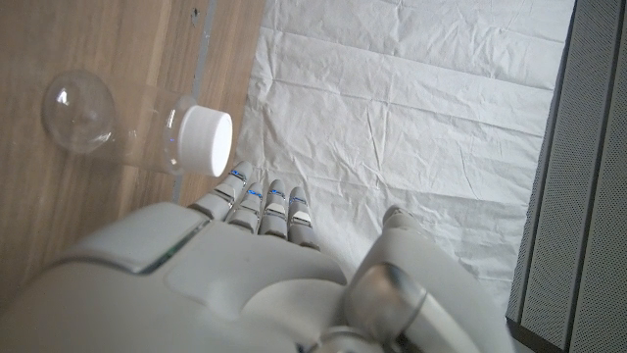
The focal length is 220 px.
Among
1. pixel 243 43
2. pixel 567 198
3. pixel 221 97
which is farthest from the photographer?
pixel 567 198

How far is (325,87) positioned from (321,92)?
15 millimetres

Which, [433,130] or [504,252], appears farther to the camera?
[504,252]

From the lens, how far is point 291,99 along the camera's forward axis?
1.714 ft

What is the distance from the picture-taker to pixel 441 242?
59.3 centimetres

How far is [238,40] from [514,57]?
725mm

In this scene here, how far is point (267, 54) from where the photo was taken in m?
0.516

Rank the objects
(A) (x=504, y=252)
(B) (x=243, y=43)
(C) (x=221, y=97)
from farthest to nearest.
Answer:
(A) (x=504, y=252) → (B) (x=243, y=43) → (C) (x=221, y=97)

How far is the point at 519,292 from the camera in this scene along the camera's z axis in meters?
1.214

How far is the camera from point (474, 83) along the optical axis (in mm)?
585

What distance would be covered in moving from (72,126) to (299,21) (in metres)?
0.542

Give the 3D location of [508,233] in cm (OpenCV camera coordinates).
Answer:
(57.1, 13.8, 62.1)

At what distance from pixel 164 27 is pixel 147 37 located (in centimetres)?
2.3

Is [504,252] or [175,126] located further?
[504,252]

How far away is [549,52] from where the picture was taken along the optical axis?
1.989ft

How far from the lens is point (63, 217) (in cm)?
12.4

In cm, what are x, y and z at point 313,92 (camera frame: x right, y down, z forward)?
(1.1, -20.1, 53.2)

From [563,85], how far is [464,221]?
3.735 feet

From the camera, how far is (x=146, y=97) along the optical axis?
0.115m

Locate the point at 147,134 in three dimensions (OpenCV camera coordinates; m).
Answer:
(-0.084, -0.023, 0.113)

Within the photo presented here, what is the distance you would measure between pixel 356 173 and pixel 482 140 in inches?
14.58

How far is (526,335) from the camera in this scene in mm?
1156

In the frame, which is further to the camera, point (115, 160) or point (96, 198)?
point (96, 198)
